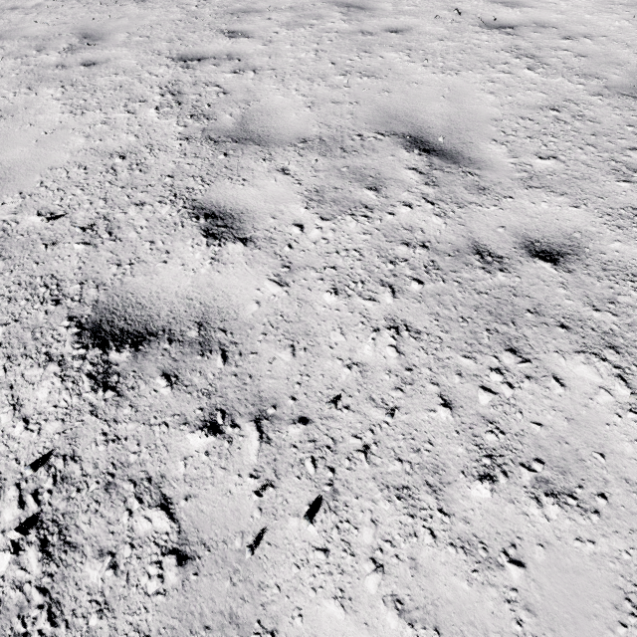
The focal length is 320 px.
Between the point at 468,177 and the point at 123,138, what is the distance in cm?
322

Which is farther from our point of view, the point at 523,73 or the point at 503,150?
the point at 523,73

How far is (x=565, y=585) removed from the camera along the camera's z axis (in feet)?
4.05

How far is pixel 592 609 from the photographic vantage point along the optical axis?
1195mm

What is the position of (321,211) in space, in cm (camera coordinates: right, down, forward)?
(3, -81, 242)

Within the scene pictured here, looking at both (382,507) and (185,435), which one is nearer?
(382,507)

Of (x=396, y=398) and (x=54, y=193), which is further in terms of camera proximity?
(x=54, y=193)

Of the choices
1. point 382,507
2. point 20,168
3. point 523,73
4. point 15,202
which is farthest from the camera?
point 523,73

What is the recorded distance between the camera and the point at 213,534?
1355 mm

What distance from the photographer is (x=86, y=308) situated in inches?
79.3

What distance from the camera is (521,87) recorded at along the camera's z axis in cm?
335

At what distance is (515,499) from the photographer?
1.39 meters

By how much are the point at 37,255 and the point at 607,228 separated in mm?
4032

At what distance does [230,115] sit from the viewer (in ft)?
10.7

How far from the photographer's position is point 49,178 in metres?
2.80

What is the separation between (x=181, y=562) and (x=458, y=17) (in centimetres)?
672

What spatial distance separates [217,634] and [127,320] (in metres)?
1.60

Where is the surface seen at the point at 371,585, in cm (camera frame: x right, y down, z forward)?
(21, 105, 125)

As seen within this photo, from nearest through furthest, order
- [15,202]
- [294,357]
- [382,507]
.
[382,507] → [294,357] → [15,202]

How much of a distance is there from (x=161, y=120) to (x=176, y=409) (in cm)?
312

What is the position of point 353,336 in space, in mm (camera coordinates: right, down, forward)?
(203, 106, 1829)

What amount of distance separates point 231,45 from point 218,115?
79.5 inches

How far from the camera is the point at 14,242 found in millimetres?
2371
